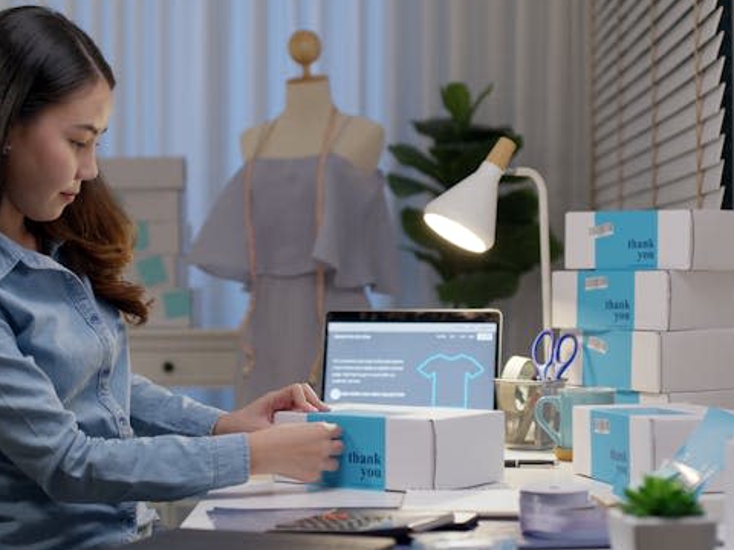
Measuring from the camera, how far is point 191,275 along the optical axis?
415 centimetres

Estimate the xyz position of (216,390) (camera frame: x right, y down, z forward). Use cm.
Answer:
(-47, 36, 417)

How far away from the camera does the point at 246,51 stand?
4.18m

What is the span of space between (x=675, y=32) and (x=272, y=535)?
6.31 feet

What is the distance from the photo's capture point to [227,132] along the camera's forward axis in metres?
4.17

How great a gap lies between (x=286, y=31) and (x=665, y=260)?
7.63 feet

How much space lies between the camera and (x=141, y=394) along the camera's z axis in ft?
6.22

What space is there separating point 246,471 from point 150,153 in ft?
8.97

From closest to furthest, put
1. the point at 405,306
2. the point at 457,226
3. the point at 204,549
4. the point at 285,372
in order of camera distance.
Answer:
the point at 204,549
the point at 457,226
the point at 285,372
the point at 405,306

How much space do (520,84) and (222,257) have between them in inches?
46.1

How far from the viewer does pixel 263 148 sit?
3524 mm

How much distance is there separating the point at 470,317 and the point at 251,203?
1325 mm

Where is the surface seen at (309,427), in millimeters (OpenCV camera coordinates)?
(-71, 189, 1646)

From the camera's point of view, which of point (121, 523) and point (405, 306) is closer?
point (121, 523)

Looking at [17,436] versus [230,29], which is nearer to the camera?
[17,436]

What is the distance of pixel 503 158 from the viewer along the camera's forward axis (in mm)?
2149

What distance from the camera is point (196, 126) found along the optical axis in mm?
4180

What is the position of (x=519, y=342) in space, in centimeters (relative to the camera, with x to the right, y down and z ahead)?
(46, 21, 405)

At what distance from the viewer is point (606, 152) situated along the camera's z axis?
3780 millimetres

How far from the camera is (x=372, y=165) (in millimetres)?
3534

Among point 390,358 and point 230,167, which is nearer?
point 390,358

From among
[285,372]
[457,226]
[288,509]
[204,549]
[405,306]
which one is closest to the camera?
[204,549]

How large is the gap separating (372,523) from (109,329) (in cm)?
54
